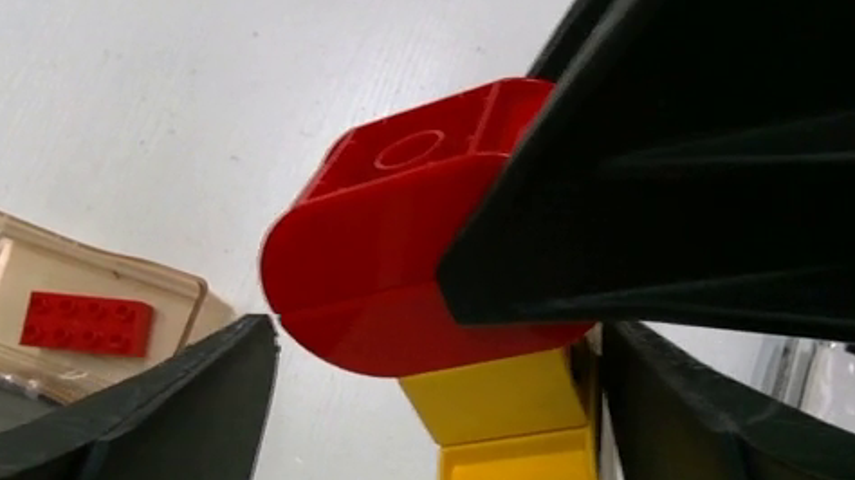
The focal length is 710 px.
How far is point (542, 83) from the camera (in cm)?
12.3
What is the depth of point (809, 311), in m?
0.09
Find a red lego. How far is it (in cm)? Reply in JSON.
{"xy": [80, 323], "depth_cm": 39.3}
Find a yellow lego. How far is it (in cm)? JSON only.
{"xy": [529, 394], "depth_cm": 12.5}
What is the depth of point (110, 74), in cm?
45.2
